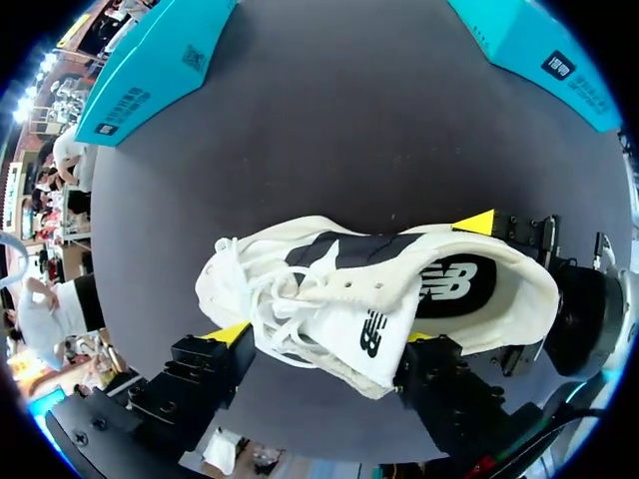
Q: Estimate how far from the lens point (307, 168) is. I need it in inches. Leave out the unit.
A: 7.7
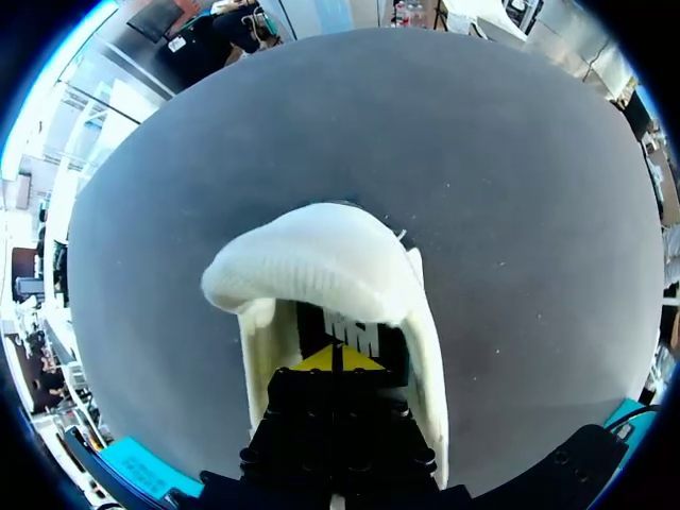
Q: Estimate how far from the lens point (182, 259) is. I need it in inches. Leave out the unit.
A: 7.2
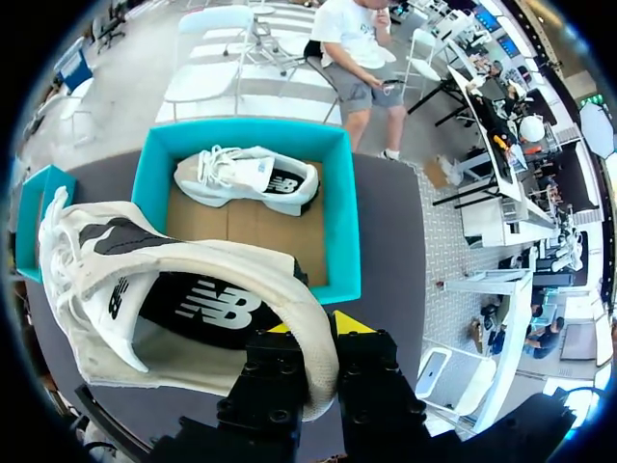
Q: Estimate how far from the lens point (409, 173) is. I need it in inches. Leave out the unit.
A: 22.2
